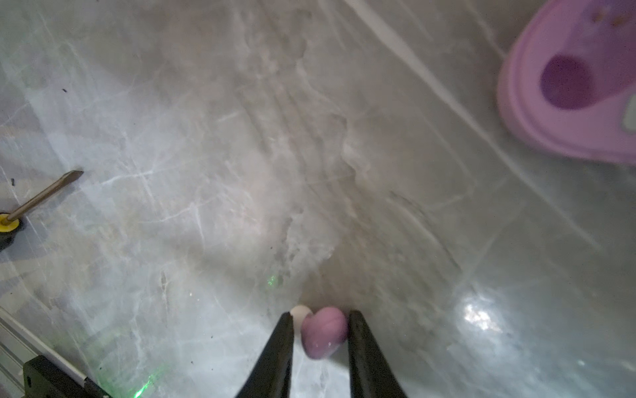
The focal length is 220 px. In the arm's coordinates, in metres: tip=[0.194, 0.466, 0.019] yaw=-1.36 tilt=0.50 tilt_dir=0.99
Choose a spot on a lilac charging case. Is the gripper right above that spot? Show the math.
Lilac charging case: at (566, 87)
Where the gripper would land: (314, 326)
Error right in the image ≈ 0.073 m
Error up in the image ≈ 0.082 m
Image right, in the arm's axes = (cos(yaw), sin(yaw)) = (cos(-1.36), sin(-1.36)) = (0.209, -0.978)
Image up, in the arm's axes = (-sin(yaw), cos(yaw)) = (0.978, 0.209)
Move = error right × image right + error up × image up = 0.073 × (0.209, -0.978) + 0.082 × (0.978, 0.209) = (0.095, -0.054) m
New position = tip + move = (0.194, 0.466) + (0.095, -0.054) = (0.289, 0.412) m
Length of the move = √(0.095² + (-0.054)²) = 0.109 m
Lined up (within 0.02 m)? 0.109 ≥ 0.02, so no
